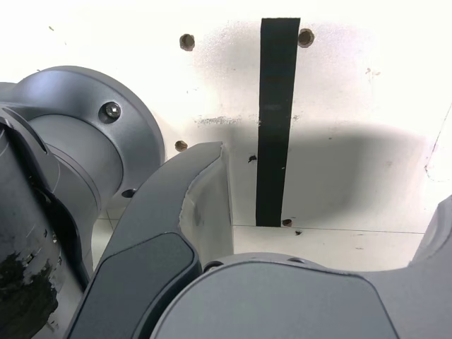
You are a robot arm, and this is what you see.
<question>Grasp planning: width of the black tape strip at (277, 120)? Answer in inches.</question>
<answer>About 0.8 inches.</answer>
